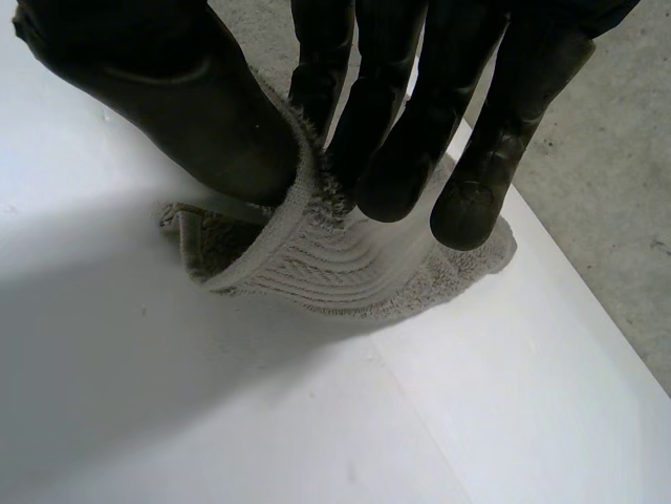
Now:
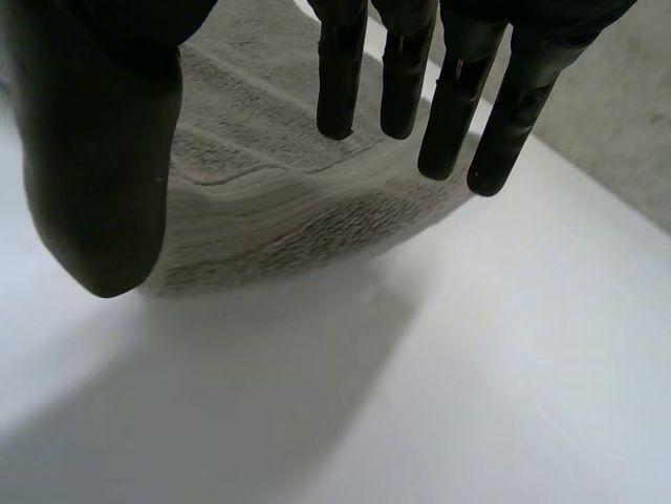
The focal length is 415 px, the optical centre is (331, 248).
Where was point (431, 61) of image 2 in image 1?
[467, 122]
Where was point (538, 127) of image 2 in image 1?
[547, 216]
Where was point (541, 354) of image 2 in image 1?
[504, 455]
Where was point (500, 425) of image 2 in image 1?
out of view
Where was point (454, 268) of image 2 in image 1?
[445, 346]
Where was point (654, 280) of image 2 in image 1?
[616, 400]
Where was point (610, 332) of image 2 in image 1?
[568, 446]
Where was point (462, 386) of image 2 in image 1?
[427, 474]
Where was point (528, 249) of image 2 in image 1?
[514, 342]
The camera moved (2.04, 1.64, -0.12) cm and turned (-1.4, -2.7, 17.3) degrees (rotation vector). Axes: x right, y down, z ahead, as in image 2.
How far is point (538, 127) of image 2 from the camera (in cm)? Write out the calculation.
Match in image 1: (547, 216)
Lens distortion: small
Without the rotation = (547, 216) rotated by (1.4, 2.7, -17.3) degrees = (552, 137)
Shift in x = 552 − 538 = 14 px
Pixels from centre = 552 − 331 = 221 px
Depth = (focal length × move right − pixels from centre × move ahead) ÷ shift = (415 × 2.04 − 221 × (-0.12)) ÷ 14 = (846.6 − (-26.52)) ÷ 14 = 873.12 ÷ 14 = 62.4 cm
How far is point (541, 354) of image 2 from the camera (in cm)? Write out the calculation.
Match in image 1: (504, 455)
Lens distortion: small
Without the rotation = (504, 455) rotated by (1.4, 2.7, -17.3) degrees = (579, 383)
Shift in x = 579 − 541 = 38 px
Pixels from centre = 579 − 331 = 248 px
Depth = (focal length × move right − pixels from centre × move ahead) ÷ shift = (415 × 2.04 − 248 × (-0.12)) ÷ 38 = (846.6 − (-29.76)) ÷ 38 = 876.36 ÷ 38 = 23.1 cm
